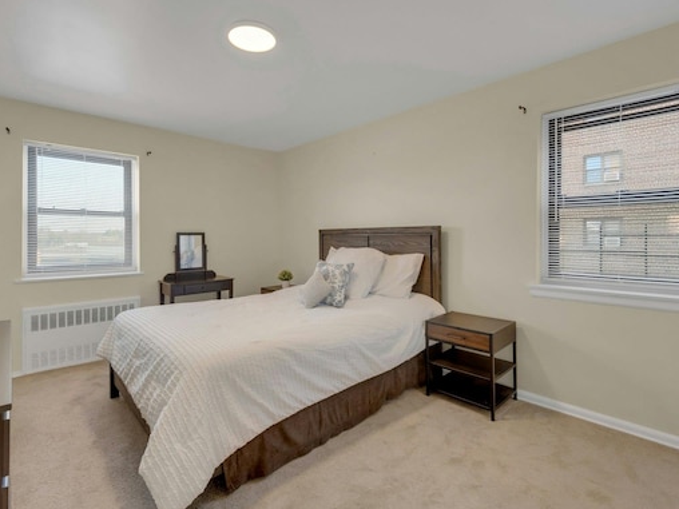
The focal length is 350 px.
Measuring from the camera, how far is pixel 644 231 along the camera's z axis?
2.22 m

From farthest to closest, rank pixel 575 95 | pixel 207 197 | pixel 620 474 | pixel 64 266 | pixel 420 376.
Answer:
pixel 207 197 → pixel 64 266 → pixel 420 376 → pixel 575 95 → pixel 620 474

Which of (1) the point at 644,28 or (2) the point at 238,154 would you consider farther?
(2) the point at 238,154

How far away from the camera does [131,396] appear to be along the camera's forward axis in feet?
6.66

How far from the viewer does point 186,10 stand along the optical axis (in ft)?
6.06

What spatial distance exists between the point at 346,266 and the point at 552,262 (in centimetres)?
158

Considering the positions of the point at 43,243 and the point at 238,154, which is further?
the point at 238,154

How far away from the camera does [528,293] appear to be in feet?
8.64

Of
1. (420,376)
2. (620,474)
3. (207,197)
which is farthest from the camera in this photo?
(207,197)

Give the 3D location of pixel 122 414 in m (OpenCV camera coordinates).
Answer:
(-1.52, 1.12, 2.46)

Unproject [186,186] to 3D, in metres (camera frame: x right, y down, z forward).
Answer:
(-1.82, -0.81, 4.12)

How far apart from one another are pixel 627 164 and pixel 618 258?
2.00ft

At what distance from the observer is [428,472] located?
1.87 meters

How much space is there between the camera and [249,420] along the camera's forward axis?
1.71 meters

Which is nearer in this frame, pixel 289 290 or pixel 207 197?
pixel 289 290

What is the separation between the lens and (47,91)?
2855 mm

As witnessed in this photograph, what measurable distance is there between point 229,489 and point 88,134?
138 inches

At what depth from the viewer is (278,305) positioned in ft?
9.60

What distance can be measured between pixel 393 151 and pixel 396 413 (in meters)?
2.39

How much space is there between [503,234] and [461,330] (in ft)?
2.78

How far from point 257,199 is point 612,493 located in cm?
440

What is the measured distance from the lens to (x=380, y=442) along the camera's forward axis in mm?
2130

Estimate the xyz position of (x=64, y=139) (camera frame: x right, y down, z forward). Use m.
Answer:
(-2.62, -1.10, 3.30)
